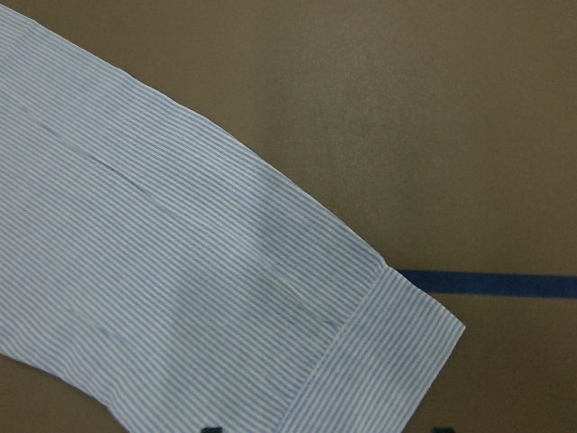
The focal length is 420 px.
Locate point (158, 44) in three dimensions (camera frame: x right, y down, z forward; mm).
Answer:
(-76, -99, 242)

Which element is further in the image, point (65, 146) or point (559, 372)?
point (65, 146)

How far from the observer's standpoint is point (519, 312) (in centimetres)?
18.1

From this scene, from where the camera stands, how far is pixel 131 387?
7.34 inches

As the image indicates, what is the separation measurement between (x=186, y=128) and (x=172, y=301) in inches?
3.60

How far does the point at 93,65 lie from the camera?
9.56 inches

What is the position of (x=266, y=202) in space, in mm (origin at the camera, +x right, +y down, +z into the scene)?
(-12, -6, 206)

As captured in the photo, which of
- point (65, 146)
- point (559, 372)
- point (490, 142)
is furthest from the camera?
point (65, 146)

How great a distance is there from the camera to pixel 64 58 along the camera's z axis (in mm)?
247

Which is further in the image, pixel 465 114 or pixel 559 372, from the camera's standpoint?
pixel 465 114

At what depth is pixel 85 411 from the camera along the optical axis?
189 mm

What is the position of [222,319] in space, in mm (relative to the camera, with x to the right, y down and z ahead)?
(-31, 49, 194)

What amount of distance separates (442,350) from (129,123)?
0.195 metres

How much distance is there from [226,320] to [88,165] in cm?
11.3

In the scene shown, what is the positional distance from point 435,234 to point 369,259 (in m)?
0.033

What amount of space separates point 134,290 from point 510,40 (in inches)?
9.07

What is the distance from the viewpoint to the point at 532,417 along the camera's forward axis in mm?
169

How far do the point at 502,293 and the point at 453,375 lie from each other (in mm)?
42

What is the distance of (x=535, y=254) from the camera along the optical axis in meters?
0.187

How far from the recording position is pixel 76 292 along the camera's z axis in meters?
0.204

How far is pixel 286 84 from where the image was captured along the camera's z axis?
0.225 m

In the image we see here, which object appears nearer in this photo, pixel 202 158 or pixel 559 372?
pixel 559 372

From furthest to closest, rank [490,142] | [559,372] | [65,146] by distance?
[65,146], [490,142], [559,372]
